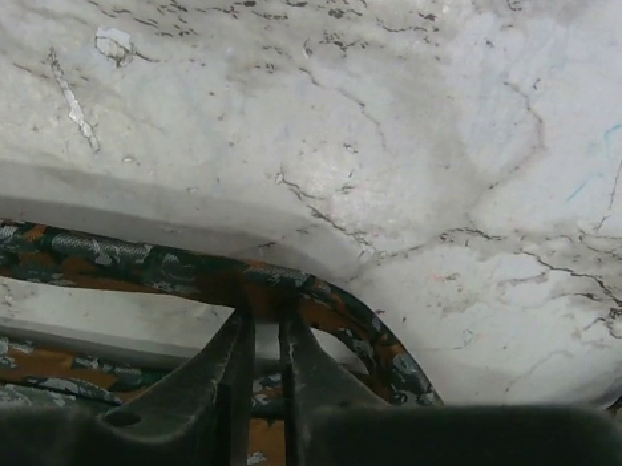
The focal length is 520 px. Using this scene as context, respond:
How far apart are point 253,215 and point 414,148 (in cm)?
4.5

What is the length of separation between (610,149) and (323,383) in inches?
4.27

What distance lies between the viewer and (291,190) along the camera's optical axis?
135 mm

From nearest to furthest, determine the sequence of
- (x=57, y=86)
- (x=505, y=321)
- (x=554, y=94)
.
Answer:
(x=57, y=86) → (x=554, y=94) → (x=505, y=321)

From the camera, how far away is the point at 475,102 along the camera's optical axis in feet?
0.436

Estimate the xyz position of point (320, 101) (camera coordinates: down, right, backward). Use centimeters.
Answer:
(-3.1, 0.2, -12.6)

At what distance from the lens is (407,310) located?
0.521 feet

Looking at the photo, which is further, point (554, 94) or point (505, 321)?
point (505, 321)

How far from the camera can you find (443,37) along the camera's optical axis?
12.4cm

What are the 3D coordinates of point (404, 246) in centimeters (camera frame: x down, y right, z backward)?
(0.4, 2.6, -14.9)

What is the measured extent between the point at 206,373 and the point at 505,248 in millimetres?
99

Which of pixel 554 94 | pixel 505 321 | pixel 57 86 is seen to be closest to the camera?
pixel 57 86

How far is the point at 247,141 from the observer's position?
128mm

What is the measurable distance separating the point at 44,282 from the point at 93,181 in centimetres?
2.9

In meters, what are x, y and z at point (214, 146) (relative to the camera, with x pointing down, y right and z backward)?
(-0.021, -0.024, -0.127)

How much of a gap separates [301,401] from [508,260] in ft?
0.323

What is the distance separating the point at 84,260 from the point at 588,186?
0.446ft

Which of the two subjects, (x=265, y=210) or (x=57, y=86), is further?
(x=265, y=210)

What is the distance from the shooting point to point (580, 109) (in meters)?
0.138

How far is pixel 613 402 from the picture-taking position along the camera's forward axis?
0.193 metres

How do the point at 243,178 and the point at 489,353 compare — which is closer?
the point at 243,178

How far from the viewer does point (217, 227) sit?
13.7 cm

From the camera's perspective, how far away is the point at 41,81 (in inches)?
4.49
